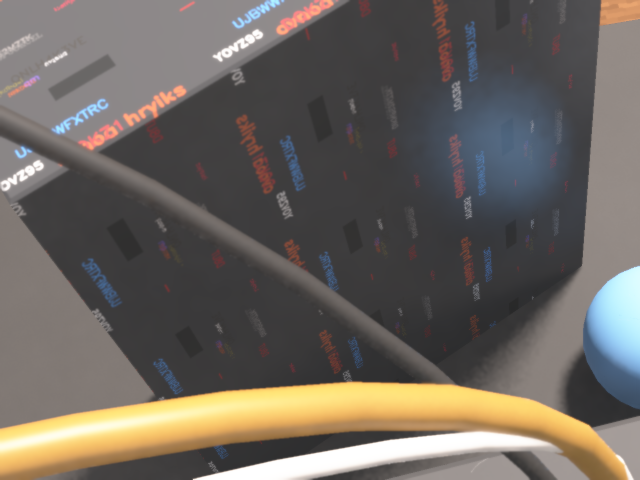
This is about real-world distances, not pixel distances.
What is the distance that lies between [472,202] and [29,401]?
0.20 metres

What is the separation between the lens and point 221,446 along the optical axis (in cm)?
35.3

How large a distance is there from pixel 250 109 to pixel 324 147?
3.1 cm

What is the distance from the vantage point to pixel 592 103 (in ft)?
1.08

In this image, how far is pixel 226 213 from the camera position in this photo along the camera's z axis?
10.46 inches

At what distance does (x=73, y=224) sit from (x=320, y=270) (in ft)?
0.30

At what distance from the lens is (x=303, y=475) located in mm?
170

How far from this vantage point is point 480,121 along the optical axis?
11.86 inches

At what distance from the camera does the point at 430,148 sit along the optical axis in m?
0.30

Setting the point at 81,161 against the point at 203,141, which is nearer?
the point at 81,161

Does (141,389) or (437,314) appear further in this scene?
(141,389)

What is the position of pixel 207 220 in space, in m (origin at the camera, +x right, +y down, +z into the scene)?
(-0.021, -0.004, 0.197)

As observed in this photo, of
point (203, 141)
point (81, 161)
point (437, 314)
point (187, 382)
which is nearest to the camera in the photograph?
point (81, 161)

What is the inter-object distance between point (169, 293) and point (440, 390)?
10.6cm

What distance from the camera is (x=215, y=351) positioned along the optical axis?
1.013 feet

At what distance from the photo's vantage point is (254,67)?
0.769ft

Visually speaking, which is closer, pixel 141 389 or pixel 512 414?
pixel 512 414

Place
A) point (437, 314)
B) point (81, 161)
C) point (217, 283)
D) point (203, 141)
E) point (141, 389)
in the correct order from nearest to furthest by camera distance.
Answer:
point (81, 161), point (203, 141), point (217, 283), point (437, 314), point (141, 389)

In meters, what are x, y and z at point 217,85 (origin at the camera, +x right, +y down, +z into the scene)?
(-0.022, -0.034, 0.232)

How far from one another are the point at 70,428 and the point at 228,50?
0.10m

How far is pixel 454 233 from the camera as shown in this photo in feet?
1.11

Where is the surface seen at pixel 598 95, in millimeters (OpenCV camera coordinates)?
(120, -62, 457)

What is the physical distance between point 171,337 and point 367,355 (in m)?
0.10
